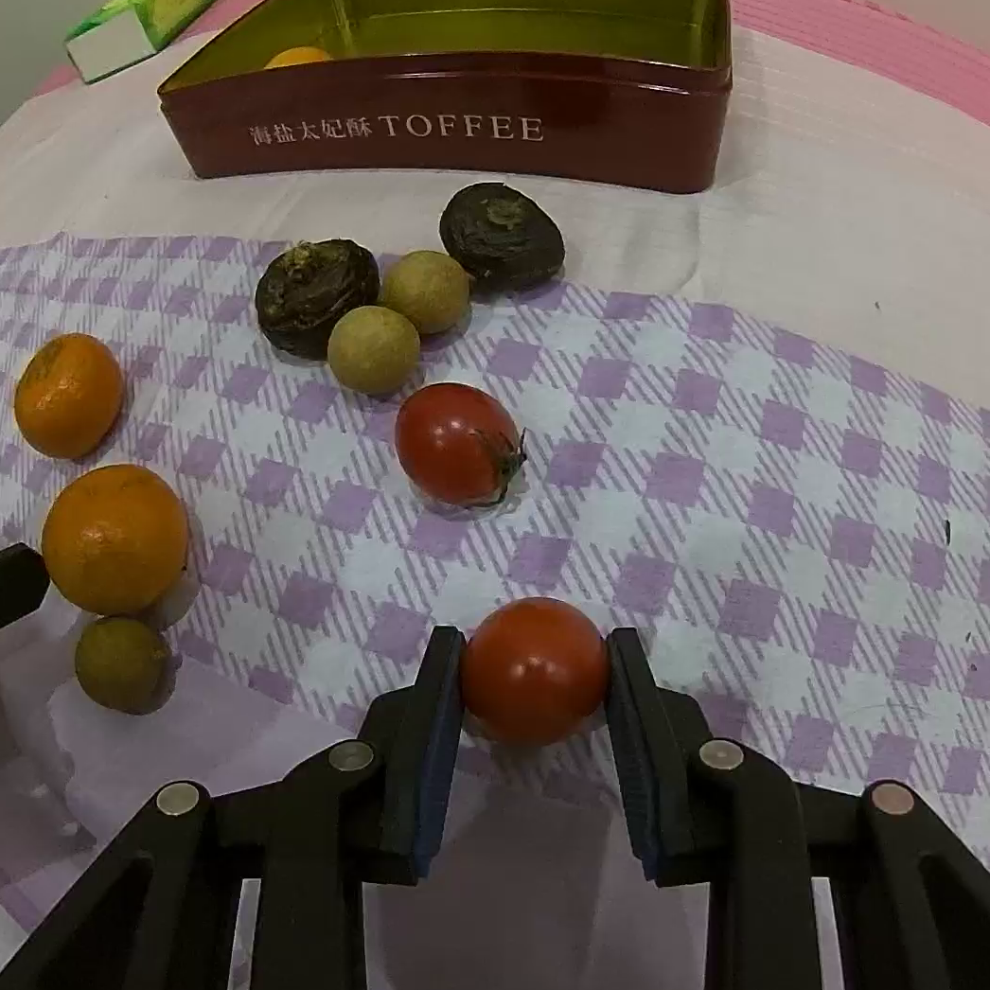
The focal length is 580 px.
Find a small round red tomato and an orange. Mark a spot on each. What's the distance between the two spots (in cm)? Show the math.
Small round red tomato: at (533, 662), depth ≈ 10.1 cm
Orange: at (117, 525), depth ≈ 11.4 cm
Difference in the image plane ≈ 10.2 cm
Depth difference = 11.4 - 10.1 = 1.3 cm
Total distance = √(difference in the image plane² + depth difference²) = √(10.2² + 1.3²) = 10.3 cm
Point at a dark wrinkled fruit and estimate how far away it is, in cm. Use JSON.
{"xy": [311, 282], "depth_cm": 14.9}
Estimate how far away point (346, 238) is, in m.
0.183
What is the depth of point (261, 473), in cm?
15.0
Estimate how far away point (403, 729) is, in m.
0.082
